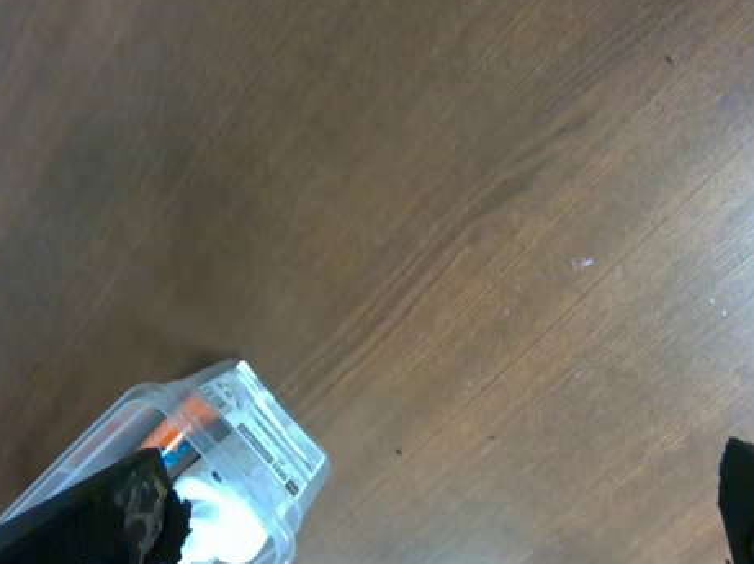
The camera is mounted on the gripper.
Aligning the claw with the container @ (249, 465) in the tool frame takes 0.107 metres left and 0.161 metres down.
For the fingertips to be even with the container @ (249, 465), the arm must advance 0.173 metres.
